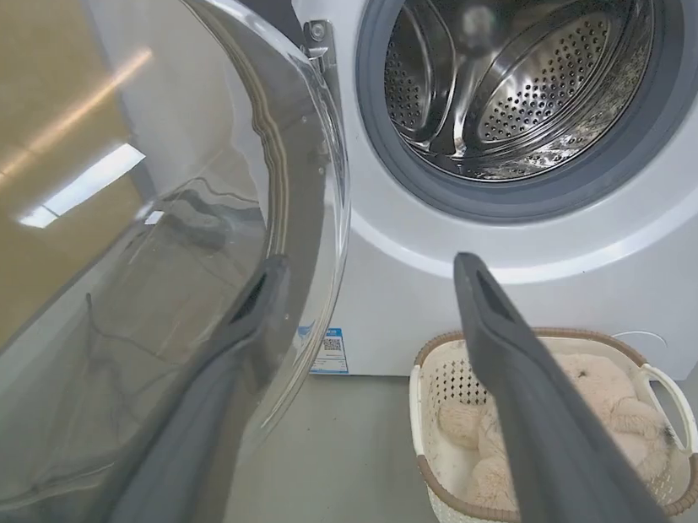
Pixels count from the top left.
So how far away from us is the surface at [375, 207] in this picture in mm? No need to be exact. Say it as you would aloud.
five hundred nine millimetres
The surface at [405, 480] vs the surface at [594, 390], which is nearer the lens?
the surface at [594, 390]
Find out if the surface at [352, 127] is farther than 1100 millimetres from the camera
no
How far is the surface at [478, 412] from me, looking through this camera in mm? No need to be exact. Say it as you would aloud.
five hundred eighty-four millimetres
